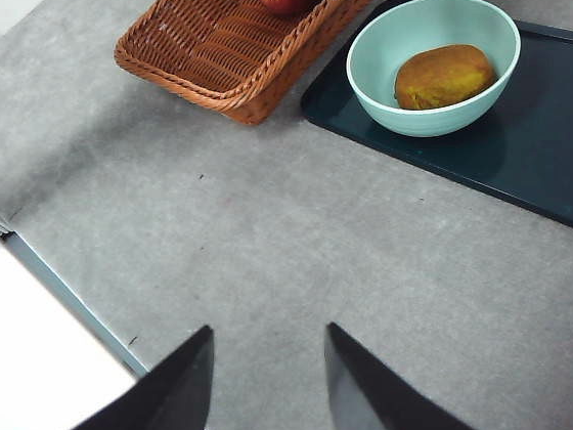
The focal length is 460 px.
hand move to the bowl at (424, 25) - Right: 128 millimetres, then up: 90 millimetres, then forward: 308 millimetres
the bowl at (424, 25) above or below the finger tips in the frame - Above
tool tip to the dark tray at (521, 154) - 295 millimetres
